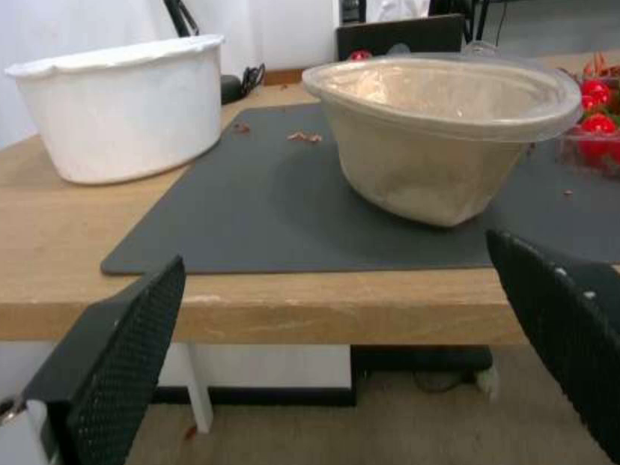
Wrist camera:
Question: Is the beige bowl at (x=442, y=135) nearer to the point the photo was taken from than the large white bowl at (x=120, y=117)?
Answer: Yes

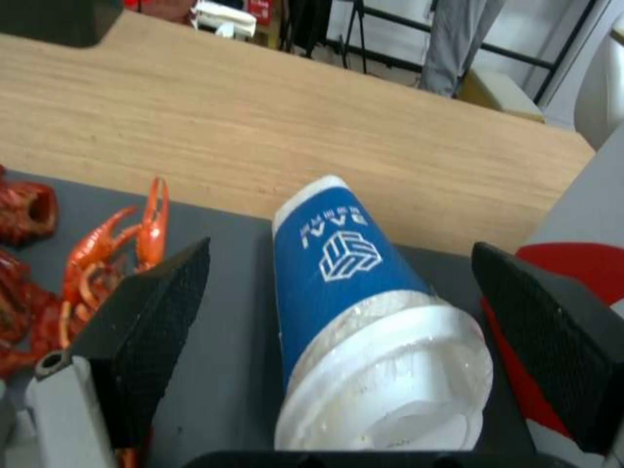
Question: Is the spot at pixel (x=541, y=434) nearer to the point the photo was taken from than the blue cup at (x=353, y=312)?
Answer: No

